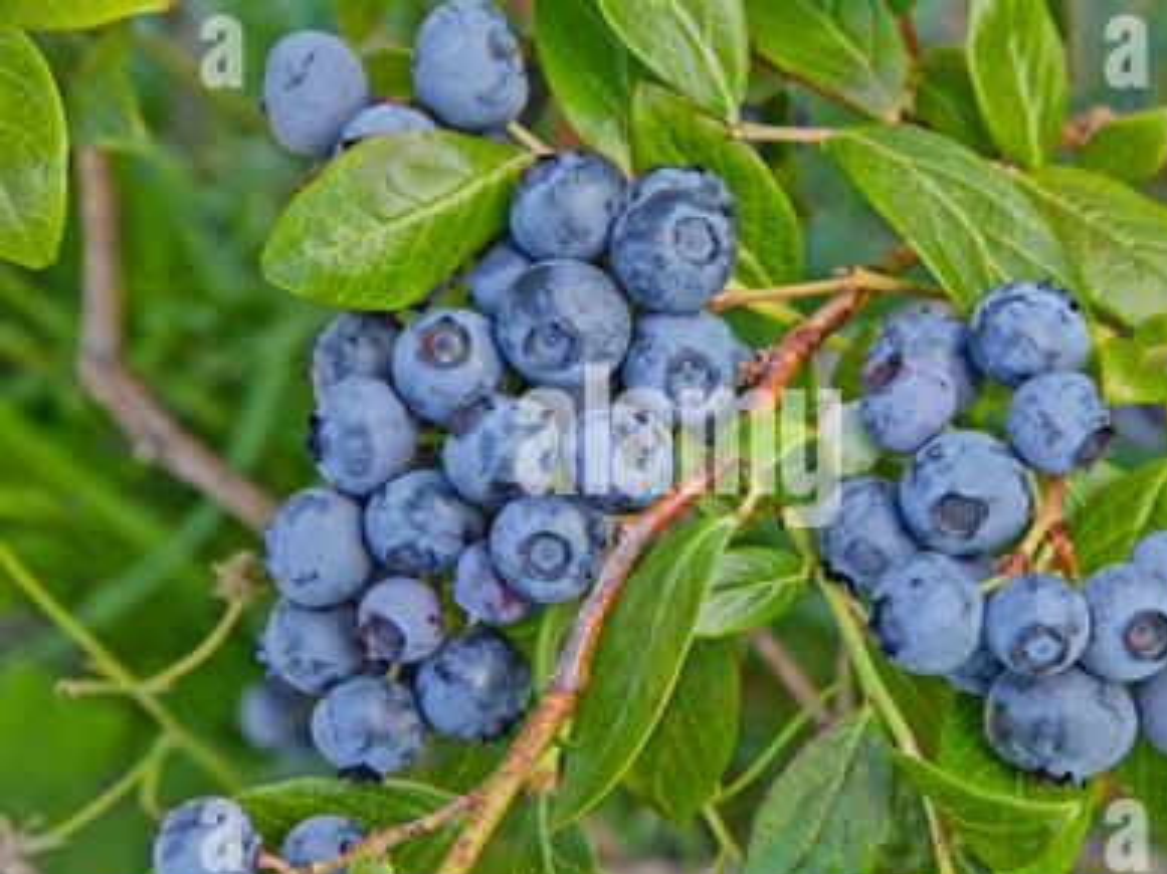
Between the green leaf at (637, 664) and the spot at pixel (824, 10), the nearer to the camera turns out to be the green leaf at (637, 664).
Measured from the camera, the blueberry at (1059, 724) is 30.6 cm away.
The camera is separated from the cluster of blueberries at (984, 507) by 30.9 cm.
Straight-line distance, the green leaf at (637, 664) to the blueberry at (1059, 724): 4.5 cm.
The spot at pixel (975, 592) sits 30.6 cm from the camera.
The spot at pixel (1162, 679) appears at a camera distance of 31.2 cm.
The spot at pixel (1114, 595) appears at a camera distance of 30.6 cm.
